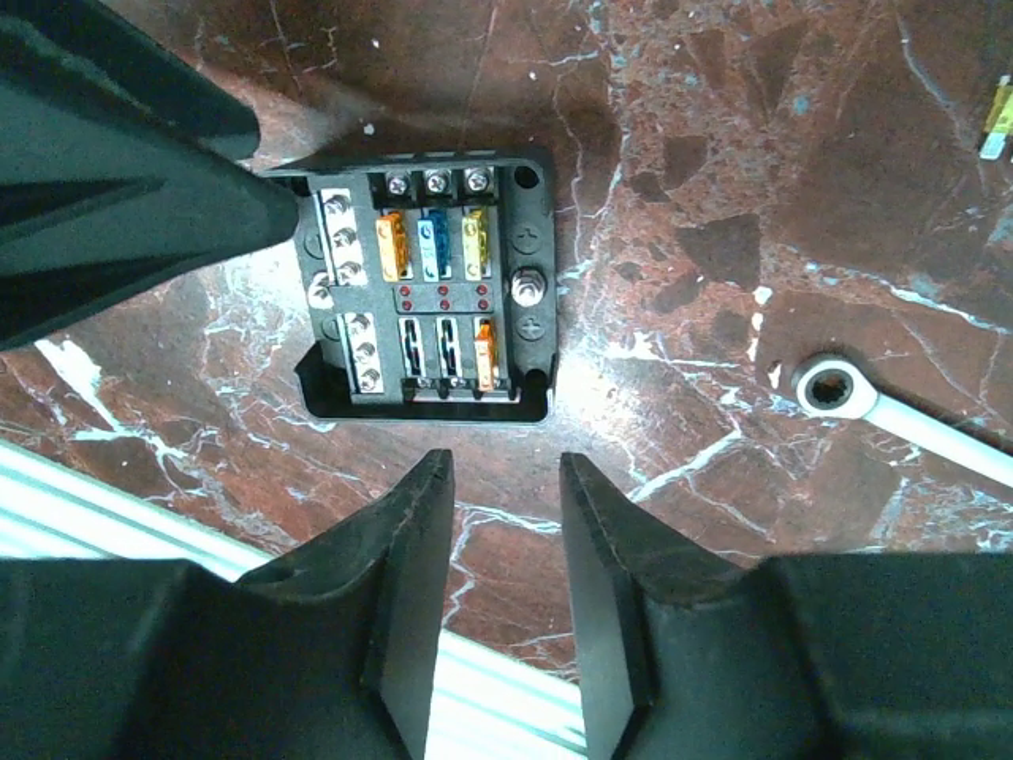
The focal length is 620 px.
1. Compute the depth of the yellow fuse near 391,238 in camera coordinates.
About 18.3 cm
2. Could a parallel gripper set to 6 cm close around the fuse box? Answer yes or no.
No
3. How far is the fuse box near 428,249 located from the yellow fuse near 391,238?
About 1.1 cm
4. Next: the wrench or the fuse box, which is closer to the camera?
The fuse box
